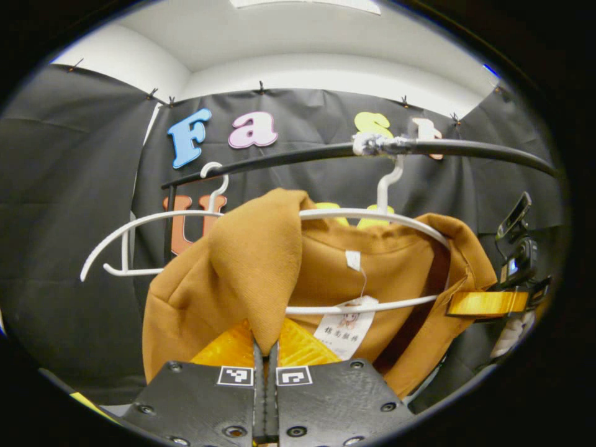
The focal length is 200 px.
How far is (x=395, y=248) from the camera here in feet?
0.552

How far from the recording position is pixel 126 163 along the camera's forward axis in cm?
59.8

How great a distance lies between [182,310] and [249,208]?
104 millimetres

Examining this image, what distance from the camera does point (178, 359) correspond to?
10.4 cm

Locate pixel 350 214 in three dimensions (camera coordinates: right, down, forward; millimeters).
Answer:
(43, -8, 162)

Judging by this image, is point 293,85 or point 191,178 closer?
point 191,178

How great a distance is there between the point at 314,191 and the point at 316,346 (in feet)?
2.179

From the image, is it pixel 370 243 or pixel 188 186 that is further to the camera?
pixel 188 186

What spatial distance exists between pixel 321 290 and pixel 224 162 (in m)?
0.734

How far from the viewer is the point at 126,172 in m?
0.605

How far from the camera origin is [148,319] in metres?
0.114

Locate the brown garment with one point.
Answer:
(254,266)

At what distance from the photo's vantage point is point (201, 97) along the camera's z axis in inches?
29.77

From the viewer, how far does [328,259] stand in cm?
15.2

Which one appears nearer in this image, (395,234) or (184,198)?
(395,234)

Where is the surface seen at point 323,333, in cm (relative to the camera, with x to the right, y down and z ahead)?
(2.5, 10.5, 14.7)

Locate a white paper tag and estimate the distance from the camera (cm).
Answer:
[346, 333], 15.1 cm

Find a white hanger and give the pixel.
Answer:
(366,215)

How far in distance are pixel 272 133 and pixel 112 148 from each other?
0.707m

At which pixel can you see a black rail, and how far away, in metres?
[304, 154], 0.203 metres

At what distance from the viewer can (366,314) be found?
15.7cm
